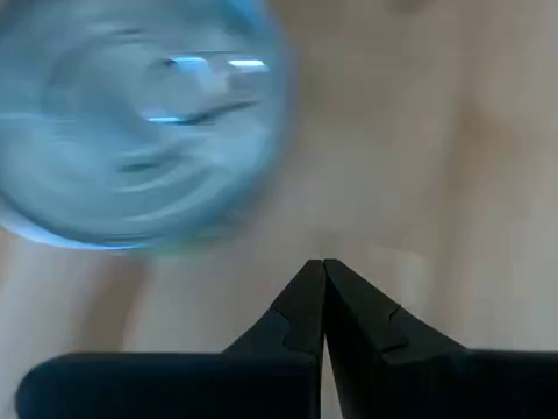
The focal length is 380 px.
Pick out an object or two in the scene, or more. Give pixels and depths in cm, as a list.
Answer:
- tin (126,122): 12.6 cm

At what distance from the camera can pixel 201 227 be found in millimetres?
126

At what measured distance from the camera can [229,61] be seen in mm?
132

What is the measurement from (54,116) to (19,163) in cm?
1.9

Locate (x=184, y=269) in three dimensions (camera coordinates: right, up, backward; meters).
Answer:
(-0.030, -0.019, -0.122)

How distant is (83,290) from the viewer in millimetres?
119

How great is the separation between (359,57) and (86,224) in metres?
0.114

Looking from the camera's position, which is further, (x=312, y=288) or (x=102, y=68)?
(x=102, y=68)

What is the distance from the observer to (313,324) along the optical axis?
0.067 meters

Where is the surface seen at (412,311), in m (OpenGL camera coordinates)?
(0.044, -0.034, -0.123)

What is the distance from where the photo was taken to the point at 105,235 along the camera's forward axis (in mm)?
121

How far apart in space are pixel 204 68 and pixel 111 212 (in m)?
0.057

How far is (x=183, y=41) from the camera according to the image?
130 mm

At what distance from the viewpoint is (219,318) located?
0.391 ft

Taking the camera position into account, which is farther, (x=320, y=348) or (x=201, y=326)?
(x=201, y=326)

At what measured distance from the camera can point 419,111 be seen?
0.139m

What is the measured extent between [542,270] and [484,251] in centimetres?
2.2

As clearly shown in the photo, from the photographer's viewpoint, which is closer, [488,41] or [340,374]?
[340,374]
